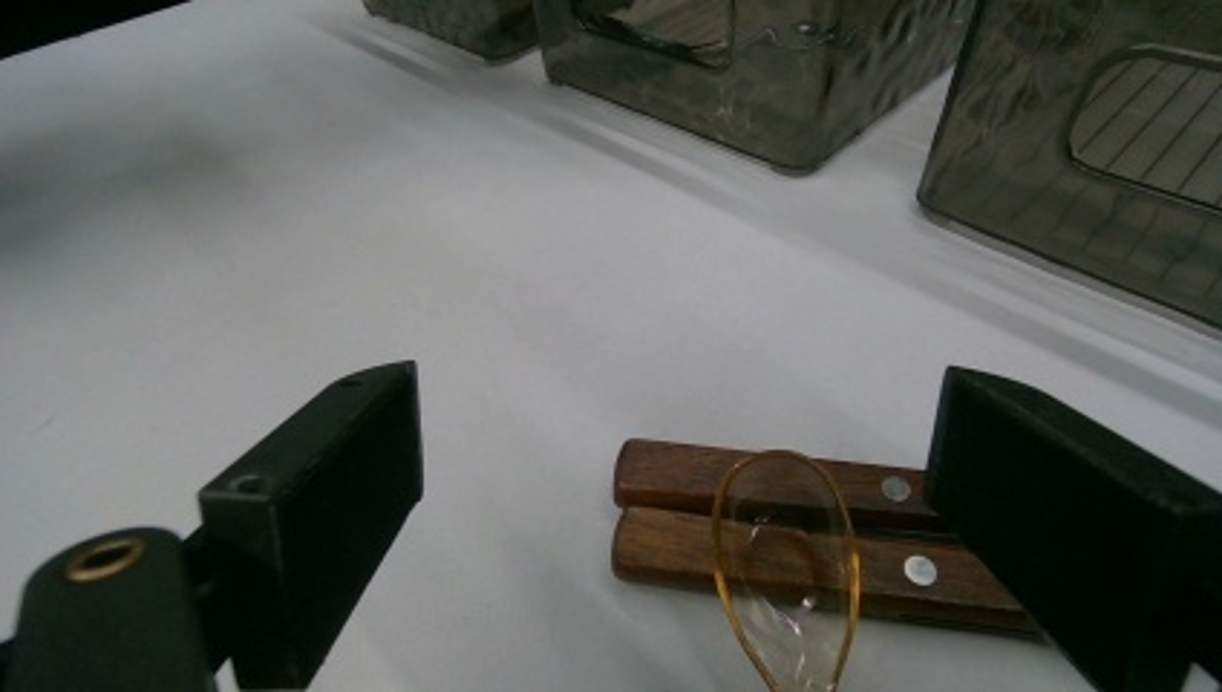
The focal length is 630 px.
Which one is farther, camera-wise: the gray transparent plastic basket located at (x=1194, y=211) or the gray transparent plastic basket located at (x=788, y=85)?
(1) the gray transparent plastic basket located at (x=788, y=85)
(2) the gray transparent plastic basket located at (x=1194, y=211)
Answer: 1
